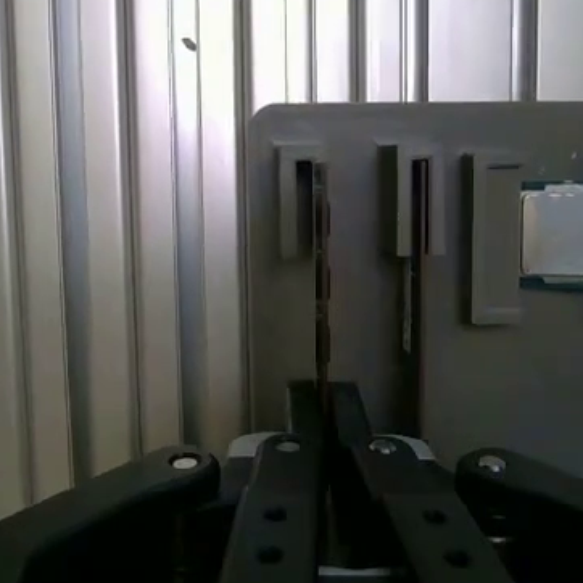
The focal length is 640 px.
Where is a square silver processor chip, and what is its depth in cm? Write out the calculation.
Location: (569, 219)
Endpoints: (570, 184), (570, 281)
Span in pixels = 281 - 184 = 97 px
Real span ~ 3.3 cm
Distance = focal length * real span / span in pixels = 640 * 3.3 / 97 = 21.8 cm
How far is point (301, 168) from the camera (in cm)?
20.3
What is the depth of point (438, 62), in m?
0.221
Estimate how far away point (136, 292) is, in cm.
22.3
